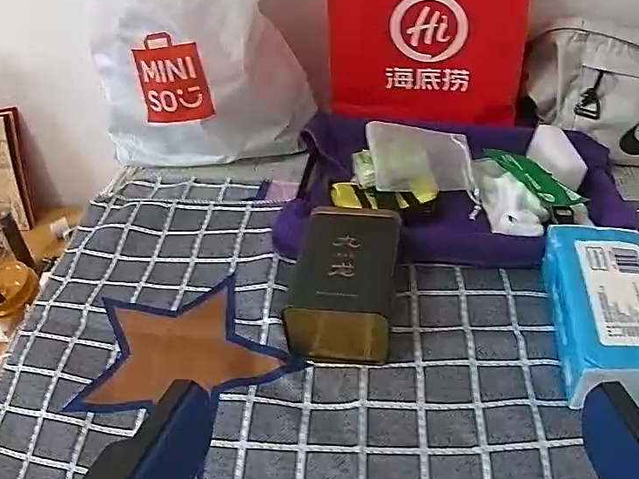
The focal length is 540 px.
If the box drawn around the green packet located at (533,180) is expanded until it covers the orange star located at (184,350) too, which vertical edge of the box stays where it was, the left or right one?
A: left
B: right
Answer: B
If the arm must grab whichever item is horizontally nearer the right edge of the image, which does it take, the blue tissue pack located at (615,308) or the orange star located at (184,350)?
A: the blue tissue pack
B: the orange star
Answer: A
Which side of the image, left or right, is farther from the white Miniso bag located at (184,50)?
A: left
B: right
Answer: B
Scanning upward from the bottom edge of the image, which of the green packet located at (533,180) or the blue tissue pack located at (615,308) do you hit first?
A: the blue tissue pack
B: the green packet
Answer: A
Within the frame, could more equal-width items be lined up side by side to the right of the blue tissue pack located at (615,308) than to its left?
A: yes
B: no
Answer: B
